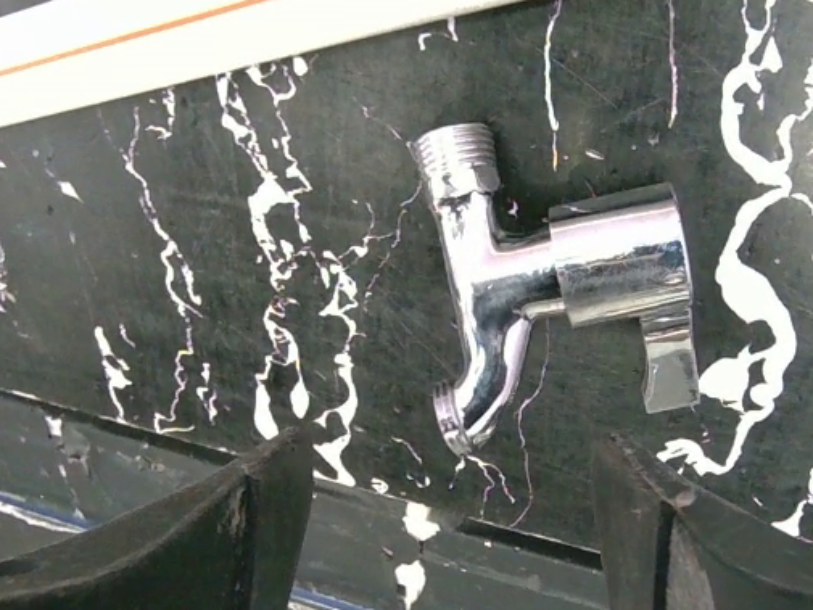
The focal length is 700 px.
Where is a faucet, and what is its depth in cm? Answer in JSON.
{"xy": [533, 292], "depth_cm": 16.1}
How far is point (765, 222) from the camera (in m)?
0.168
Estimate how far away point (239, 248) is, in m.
0.215
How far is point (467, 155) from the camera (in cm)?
16.2
